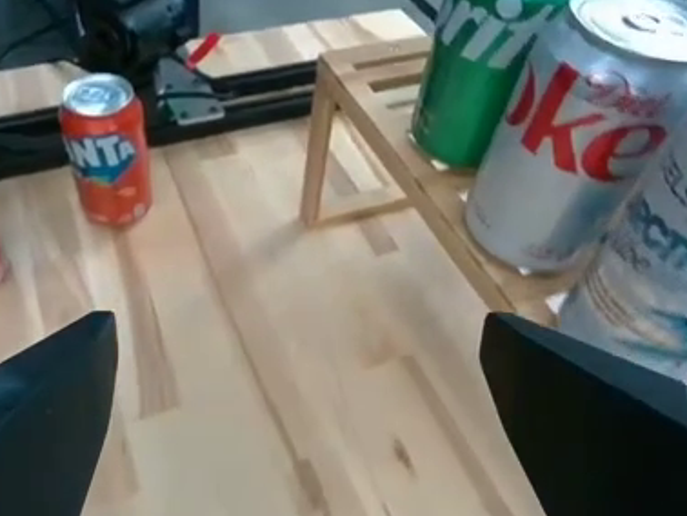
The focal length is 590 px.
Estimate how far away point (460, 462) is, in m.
0.40
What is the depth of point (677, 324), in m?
0.21
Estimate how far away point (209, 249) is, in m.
0.51
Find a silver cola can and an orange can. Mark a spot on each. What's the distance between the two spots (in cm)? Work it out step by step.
Silver cola can: pixel (620, 66), depth ≈ 21.0 cm
Orange can: pixel (104, 120), depth ≈ 44.1 cm
Gap across the image ≈ 24.7 cm
Depth gap = 44.1 − 21.0 = 23.1 cm
Straight-line distance = √(gap across the image² + depth gap²) = √(24.7² + 23.1²) = 33.8 cm
